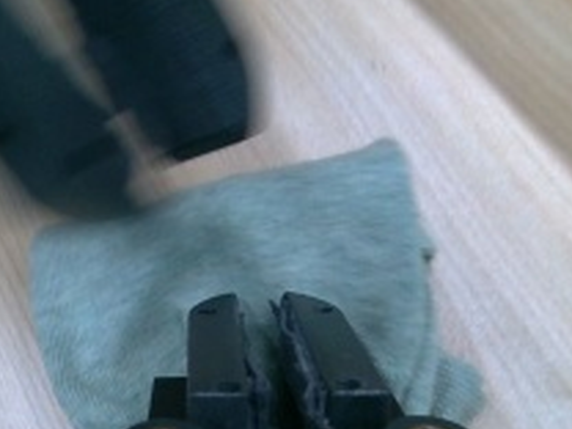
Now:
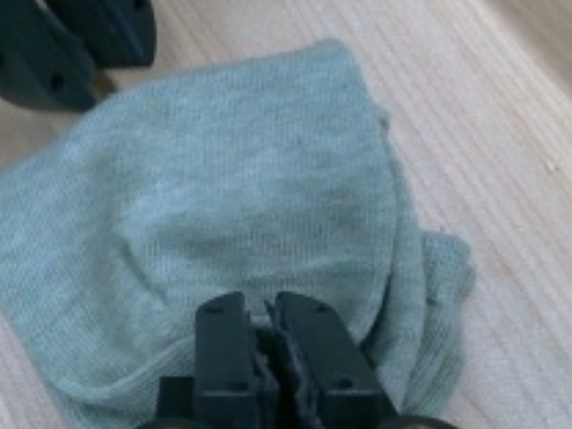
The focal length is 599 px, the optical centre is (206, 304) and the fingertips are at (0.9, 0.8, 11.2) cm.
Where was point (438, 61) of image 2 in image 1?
[494, 191]
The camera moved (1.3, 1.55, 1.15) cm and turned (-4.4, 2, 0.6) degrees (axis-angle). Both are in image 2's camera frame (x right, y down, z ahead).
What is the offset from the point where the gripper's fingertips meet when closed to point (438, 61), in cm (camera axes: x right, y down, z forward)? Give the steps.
Match in image 1: (494, 191)
Lens distortion: small
Without the rotation = (494, 191) rotated by (4.4, -2, -0.6) degrees = (472, 142)
Parallax in y = 142 - 61 = 81 px
Pixels from centre = 142 - 304 = -162 px
Depth = (focal length · move down - pixels from centre · move ahead) / parallax = (599 · 1.55 - (-162) · 1.15) / 81 = (928.45 - (-186.3)) / 81 = 1114.75 / 81 = 13.8 cm
Right of the camera = (x - centre x) · depth / focal length = (438 - 206) · 13.8 / 599 = 5.3 cm
Down from the camera = (y - centre y) · depth / focal length = (61 - 304) · 13.8 / 599 = -5.6 cm
From the fingertips = (right, down, depth) - fingertips = (5.3, -5.6, 13.8) - (0.9, 0.8, 11.2) = (4.4, -6.4, 2.6) cm
Is that point where the fingertips would close? no
